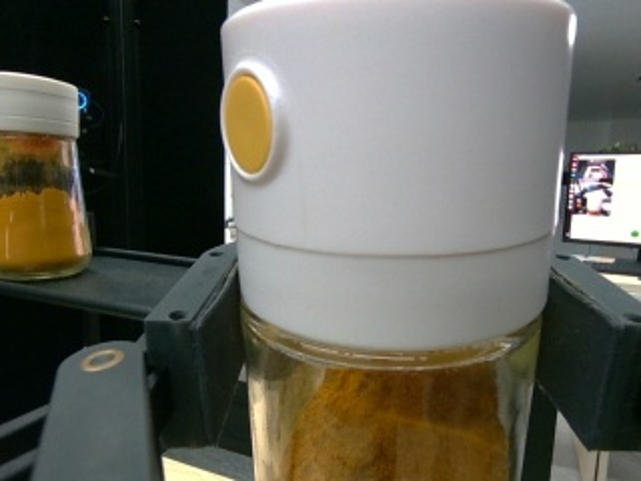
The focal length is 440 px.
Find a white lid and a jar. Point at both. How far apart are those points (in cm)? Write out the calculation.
White lid: pixel (25, 103), depth ≈ 27.9 cm
Jar: pixel (35, 225), depth ≈ 28.7 cm
Gap across the image ≈ 7.9 cm
Depth gap = 28.7 - 27.9 = 0.8 cm
Total distance = sqrt(gap across the image^2 + depth gap^2) = sqrt(7.9^2 + 0.8^2) = 7.9 cm
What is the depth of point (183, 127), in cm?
144.2
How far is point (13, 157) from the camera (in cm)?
28.3
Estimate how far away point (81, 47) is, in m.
1.38
